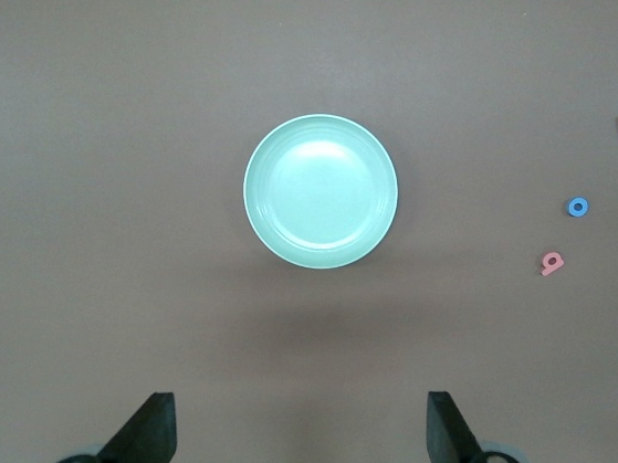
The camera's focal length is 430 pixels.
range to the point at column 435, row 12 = 53 centimeters
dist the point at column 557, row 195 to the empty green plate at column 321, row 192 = 31 centimeters
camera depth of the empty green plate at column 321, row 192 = 57 centimeters
